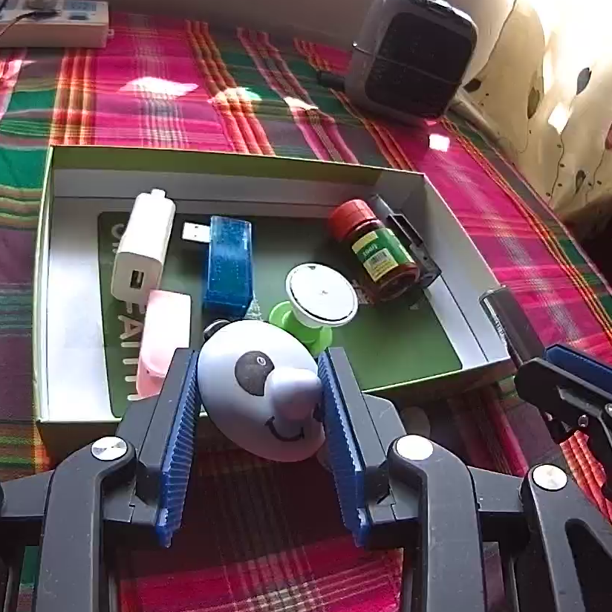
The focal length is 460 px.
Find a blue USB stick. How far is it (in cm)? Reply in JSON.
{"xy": [229, 242], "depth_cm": 23.0}
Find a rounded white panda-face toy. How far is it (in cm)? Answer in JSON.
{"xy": [258, 376], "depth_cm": 11.3}
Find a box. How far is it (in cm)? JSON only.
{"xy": [432, 346], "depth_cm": 24.2}
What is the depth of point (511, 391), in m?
0.235
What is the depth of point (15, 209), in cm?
22.4
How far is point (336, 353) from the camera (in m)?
0.115
